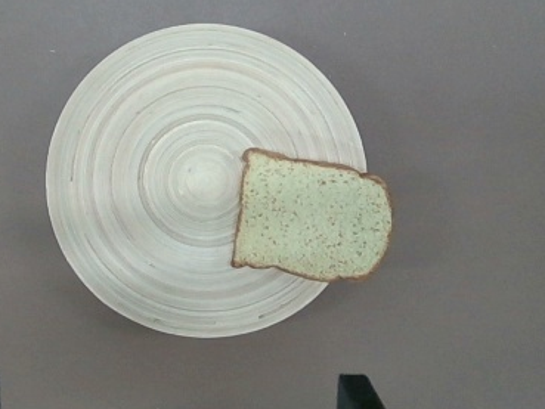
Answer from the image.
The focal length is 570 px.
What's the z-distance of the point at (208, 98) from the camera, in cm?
53.3 centimetres
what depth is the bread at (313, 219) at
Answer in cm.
53.7 centimetres
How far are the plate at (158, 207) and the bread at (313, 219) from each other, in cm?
15.1 centimetres
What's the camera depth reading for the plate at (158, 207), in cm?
55.7 centimetres
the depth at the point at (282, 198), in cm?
53.9 centimetres
